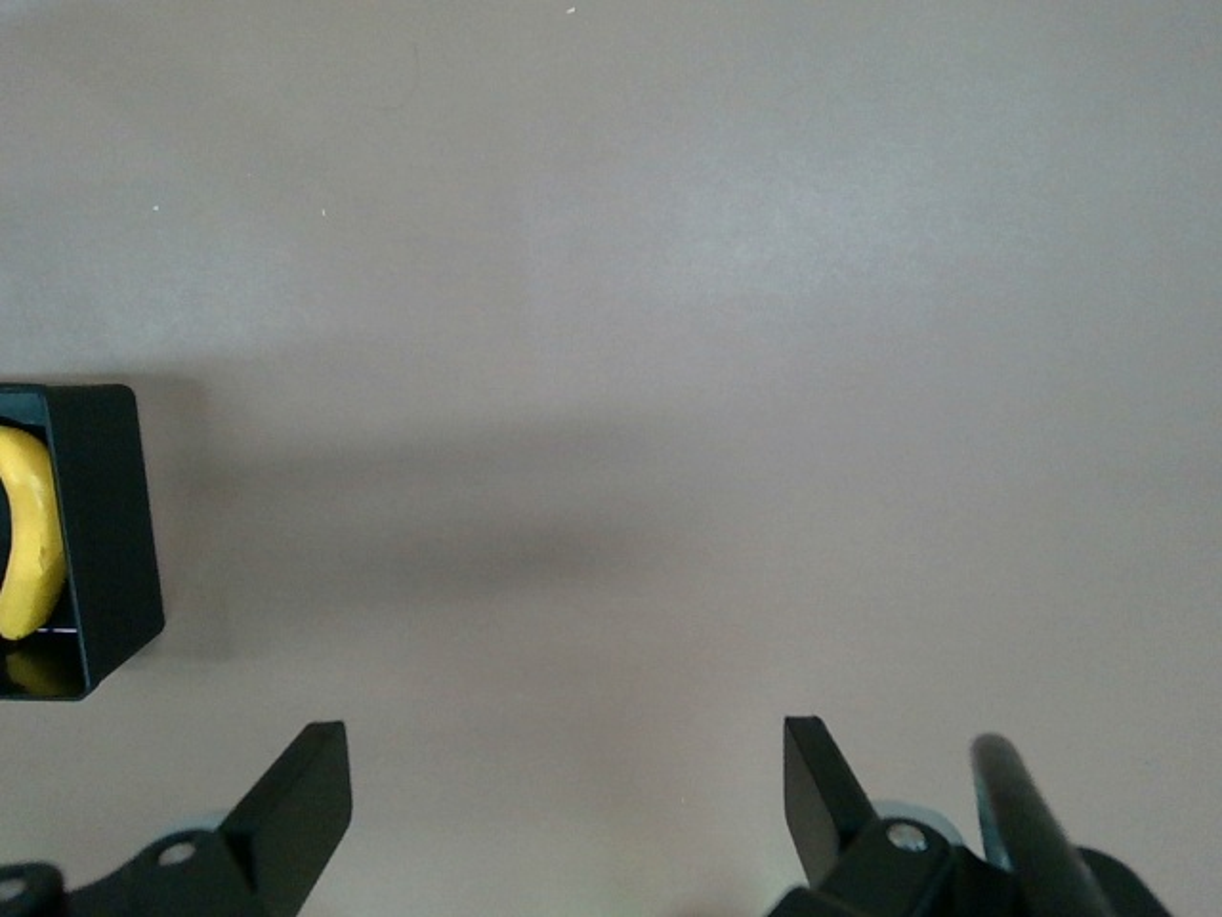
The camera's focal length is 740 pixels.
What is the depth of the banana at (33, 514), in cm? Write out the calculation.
True size ≈ 15.6 cm
Edge pixels: (33, 436), (33, 631)
Apparent size = 631 − 436 = 195 px
Depth = focal length × true size ÷ apparent size = 740 × 15.6 ÷ 195 = 59.2 cm
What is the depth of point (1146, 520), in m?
0.57
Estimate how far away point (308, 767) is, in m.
0.13
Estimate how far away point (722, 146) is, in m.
0.55
